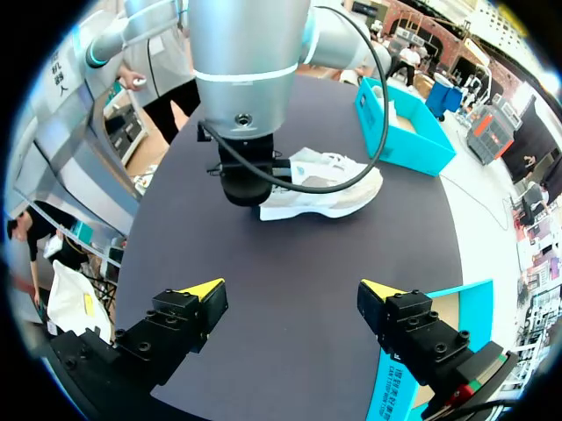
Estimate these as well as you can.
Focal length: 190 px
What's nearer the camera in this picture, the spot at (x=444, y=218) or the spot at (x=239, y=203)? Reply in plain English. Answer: Of the spot at (x=444, y=218) and the spot at (x=239, y=203), the lower depth value goes to the spot at (x=239, y=203).
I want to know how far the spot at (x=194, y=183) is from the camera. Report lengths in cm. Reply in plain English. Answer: The camera is separated from the spot at (x=194, y=183) by 42.7cm.
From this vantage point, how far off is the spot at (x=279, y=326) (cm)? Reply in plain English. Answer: The spot at (x=279, y=326) sits 30.9cm from the camera.
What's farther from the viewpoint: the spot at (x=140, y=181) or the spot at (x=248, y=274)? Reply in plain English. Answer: When the spot at (x=140, y=181) and the spot at (x=248, y=274) are compared by camera distance, the farther is the spot at (x=140, y=181).
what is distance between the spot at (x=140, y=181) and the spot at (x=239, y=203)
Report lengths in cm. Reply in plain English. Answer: The direct distance between the spot at (x=140, y=181) and the spot at (x=239, y=203) works out to 105.0cm.
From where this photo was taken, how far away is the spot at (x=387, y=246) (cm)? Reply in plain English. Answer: Looking through the camera, the spot at (x=387, y=246) is about 39.9cm away.
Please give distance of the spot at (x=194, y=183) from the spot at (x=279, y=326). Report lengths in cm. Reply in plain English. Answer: The vector from the spot at (x=194, y=183) to the spot at (x=279, y=326) has a length of 39.3cm.
